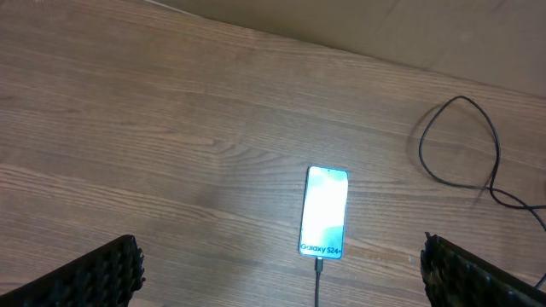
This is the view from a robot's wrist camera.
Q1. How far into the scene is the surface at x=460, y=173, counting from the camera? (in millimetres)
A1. 545 millimetres.

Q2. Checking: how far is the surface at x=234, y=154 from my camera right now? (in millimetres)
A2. 510 millimetres.

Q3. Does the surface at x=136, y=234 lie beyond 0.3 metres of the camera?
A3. Yes.

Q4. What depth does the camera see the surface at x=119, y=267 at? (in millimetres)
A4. 87 millimetres.

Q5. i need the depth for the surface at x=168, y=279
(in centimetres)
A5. 45.0 centimetres.

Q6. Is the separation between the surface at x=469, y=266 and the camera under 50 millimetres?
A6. No.

